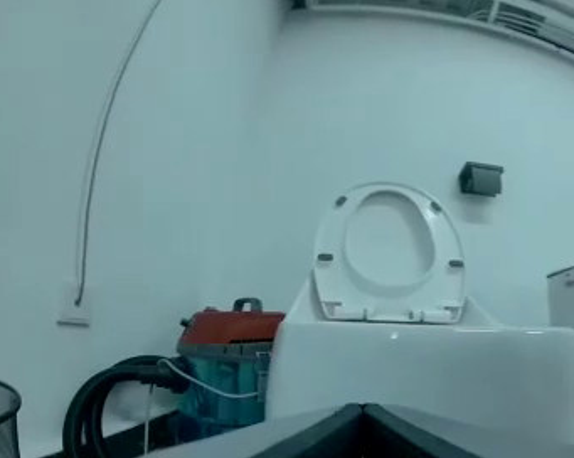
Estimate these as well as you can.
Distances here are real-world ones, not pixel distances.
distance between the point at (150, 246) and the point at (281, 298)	51 centimetres
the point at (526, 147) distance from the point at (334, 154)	101 centimetres
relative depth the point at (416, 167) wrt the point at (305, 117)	-26 centimetres
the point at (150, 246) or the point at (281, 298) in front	the point at (150, 246)
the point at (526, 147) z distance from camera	94 centimetres
